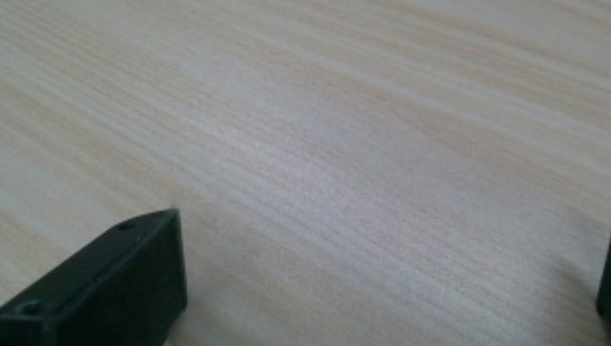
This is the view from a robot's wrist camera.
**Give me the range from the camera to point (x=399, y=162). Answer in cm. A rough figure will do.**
11 centimetres.

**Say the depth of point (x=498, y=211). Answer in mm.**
105 millimetres.

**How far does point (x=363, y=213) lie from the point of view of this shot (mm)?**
109 millimetres.

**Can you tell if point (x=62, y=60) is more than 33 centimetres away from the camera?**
No.

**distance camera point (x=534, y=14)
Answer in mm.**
134 millimetres.

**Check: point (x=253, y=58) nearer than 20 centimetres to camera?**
Yes.

